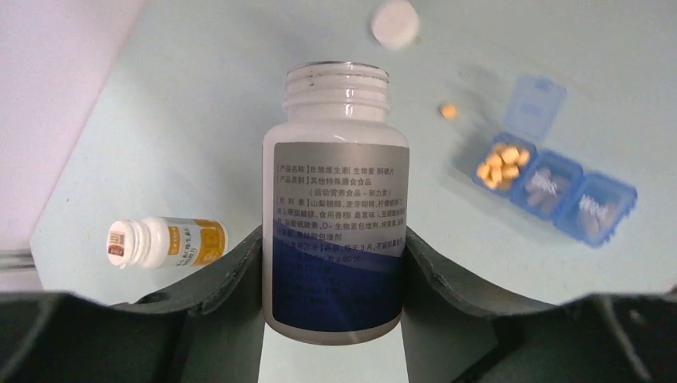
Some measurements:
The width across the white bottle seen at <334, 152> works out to 46 mm.
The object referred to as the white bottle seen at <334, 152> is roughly 85 mm long.
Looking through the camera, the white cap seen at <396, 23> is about 304 mm away.
